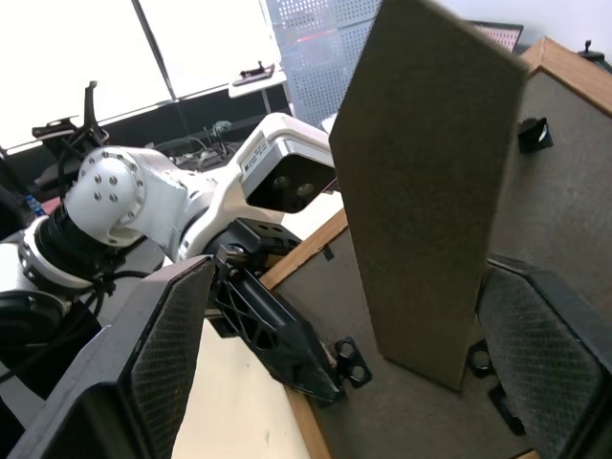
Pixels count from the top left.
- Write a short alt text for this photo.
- A white robot arm works beside a dark upright panel on a wood-framed grey board.
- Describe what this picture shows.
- Seen from between two dark gripper fingers, a white robot arm with a black gripper reaches over a wood-edged grey board that holds small black parts and a tall dark panel.
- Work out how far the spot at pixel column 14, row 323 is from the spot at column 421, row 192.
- Straight line: 0.323 m.
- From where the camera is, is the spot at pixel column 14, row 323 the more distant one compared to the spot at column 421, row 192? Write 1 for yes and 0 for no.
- 1
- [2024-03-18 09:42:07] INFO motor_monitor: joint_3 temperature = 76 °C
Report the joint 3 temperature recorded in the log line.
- The log records a joint 3 temperature of 76 °C.
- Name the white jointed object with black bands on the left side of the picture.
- A robot arm
